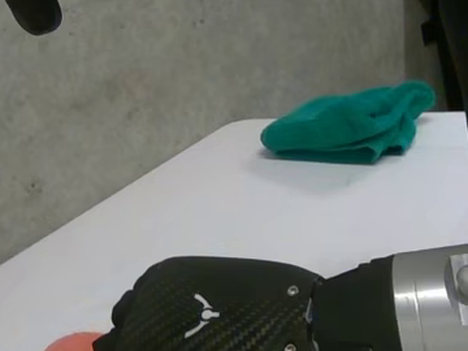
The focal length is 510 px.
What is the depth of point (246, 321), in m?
0.233
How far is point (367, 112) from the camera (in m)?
0.632
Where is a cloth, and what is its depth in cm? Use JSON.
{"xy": [367, 125], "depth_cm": 62.7}
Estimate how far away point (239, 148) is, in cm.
87.0
